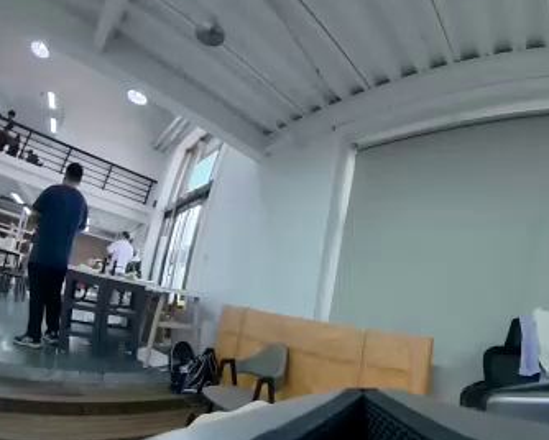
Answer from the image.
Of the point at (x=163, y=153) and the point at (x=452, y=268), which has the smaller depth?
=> point at (x=452, y=268)
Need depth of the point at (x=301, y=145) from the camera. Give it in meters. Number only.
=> 2.61
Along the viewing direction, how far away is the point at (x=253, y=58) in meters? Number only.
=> 2.01
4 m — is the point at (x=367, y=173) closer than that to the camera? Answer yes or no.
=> Yes
